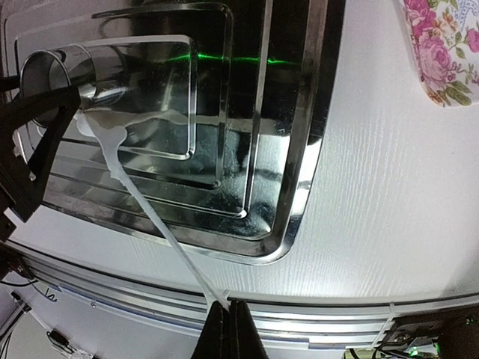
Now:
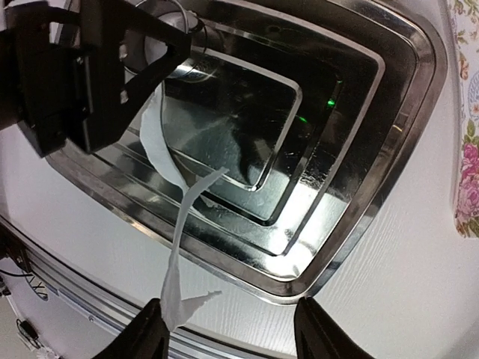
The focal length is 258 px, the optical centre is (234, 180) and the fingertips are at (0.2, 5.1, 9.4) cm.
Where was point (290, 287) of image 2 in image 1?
[263, 245]
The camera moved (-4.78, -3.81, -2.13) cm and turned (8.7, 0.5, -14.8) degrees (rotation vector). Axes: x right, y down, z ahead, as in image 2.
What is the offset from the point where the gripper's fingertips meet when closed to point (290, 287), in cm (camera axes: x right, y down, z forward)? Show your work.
Same point in image 1: (263, 245)
Lens distortion: too large to triangulate
Depth ≈ 20.8 cm
Right of the camera ≈ 4.9 cm
Down from the camera ≈ 9.4 cm
From the fingertips = (right, down, depth) − fingertips = (4.9, 9.4, 20.8) − (0.2, 5.1, 9.4) = (4.7, 4.3, 11.4) cm
Between the fingers? no
